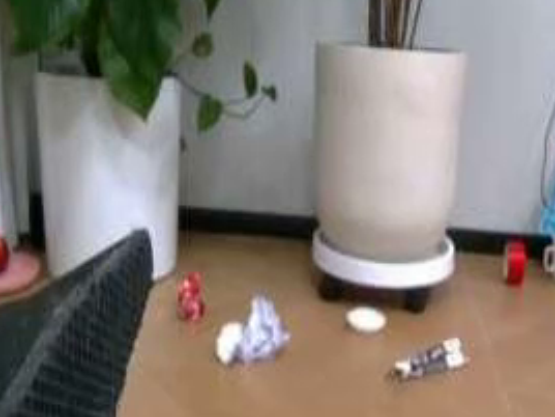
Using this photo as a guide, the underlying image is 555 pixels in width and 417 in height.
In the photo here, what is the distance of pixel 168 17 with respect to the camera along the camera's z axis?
1618 mm

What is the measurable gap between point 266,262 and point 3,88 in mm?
789

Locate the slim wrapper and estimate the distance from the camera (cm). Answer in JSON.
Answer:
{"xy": [431, 355], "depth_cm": 141.6}

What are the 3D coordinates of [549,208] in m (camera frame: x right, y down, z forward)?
(0.850, 0.000, 1.989)

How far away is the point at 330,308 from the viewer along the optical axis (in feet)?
5.647

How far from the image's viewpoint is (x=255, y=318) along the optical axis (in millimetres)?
1476

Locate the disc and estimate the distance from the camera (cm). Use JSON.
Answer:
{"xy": [367, 320], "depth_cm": 161.3}

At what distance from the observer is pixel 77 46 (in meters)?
1.885

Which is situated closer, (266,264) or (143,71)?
(143,71)

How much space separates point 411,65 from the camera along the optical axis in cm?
157.4

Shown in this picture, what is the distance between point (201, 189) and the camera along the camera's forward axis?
7.451ft

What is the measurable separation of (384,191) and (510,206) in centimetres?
69.1

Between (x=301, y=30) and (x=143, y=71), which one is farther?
(x=301, y=30)

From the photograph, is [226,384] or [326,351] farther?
[326,351]

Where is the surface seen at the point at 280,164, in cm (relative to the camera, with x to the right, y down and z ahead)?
(2.0, -10.4, 221.3)

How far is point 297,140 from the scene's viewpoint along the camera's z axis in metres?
2.190

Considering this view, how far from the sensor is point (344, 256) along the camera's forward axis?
1706 millimetres

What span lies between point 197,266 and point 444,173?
0.743 metres

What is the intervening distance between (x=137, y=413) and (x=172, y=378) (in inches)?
5.45

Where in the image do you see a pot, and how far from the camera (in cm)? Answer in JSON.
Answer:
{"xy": [388, 156], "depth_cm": 161.6}

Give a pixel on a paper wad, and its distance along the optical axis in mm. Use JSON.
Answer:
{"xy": [255, 330], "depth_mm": 1464}
